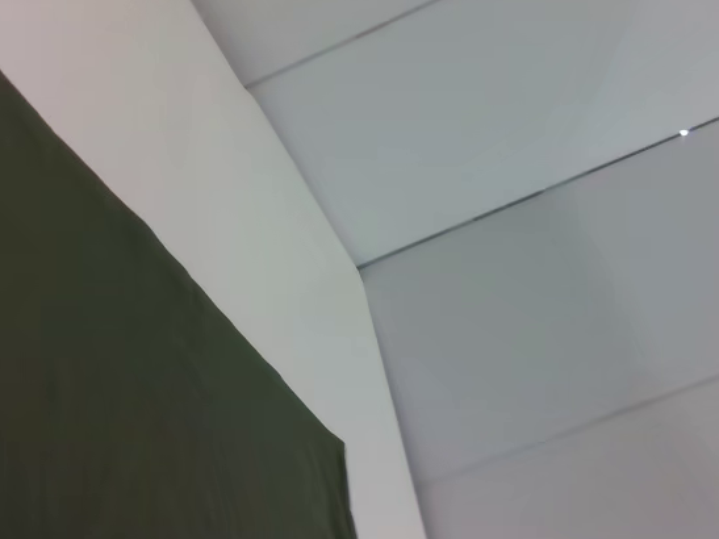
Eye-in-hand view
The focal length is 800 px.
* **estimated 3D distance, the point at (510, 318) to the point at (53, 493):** 35.4 in
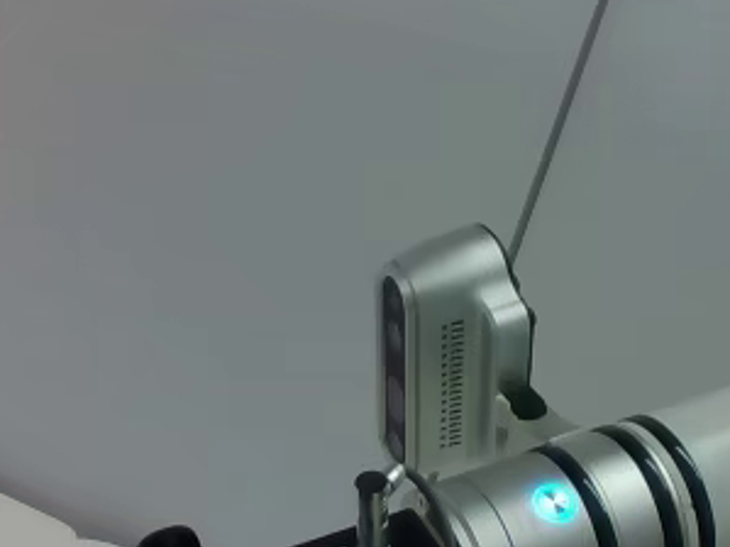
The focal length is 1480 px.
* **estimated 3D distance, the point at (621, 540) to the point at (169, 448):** 18.9 in
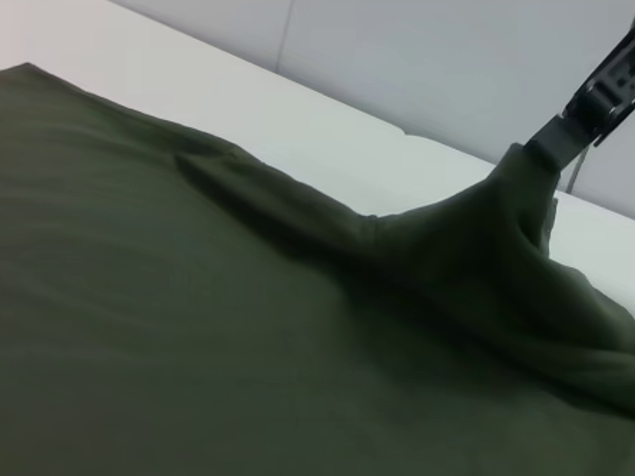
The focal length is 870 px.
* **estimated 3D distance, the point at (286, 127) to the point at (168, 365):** 18.6 in
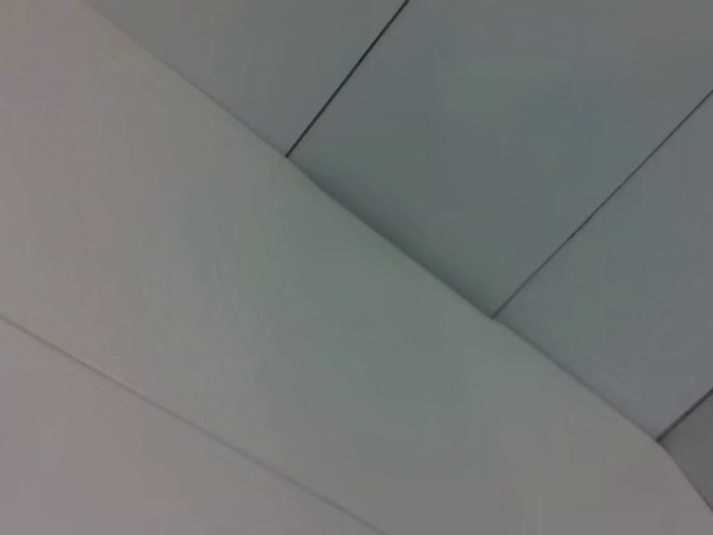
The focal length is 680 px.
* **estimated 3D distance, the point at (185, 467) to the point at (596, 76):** 30.6 in
